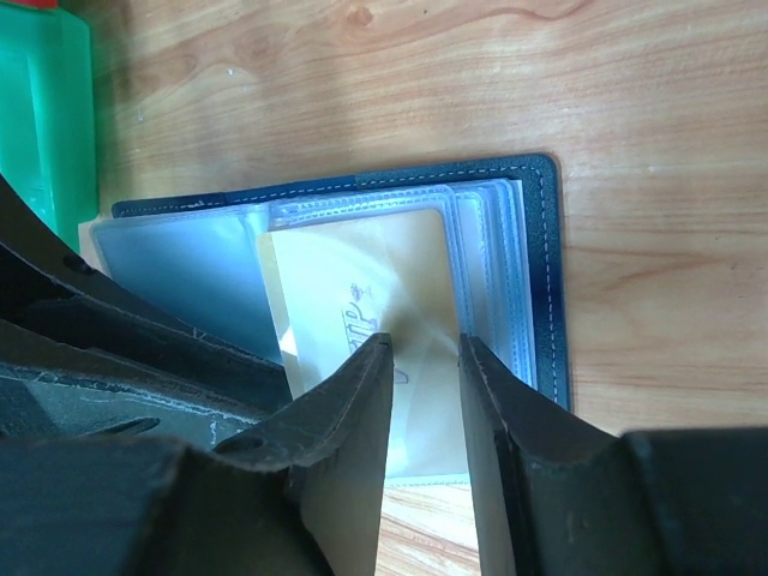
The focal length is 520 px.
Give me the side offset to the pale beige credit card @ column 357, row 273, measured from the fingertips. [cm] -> 1.5 left
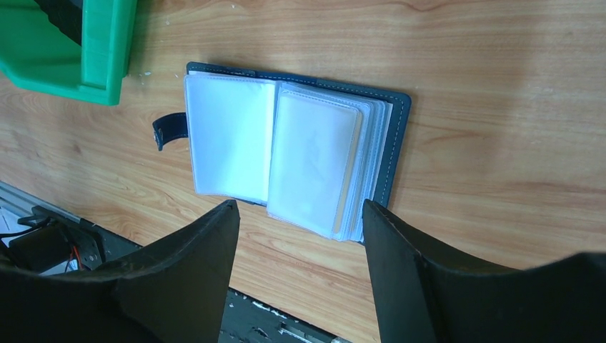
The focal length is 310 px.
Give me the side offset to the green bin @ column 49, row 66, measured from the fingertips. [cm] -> 20.2 left
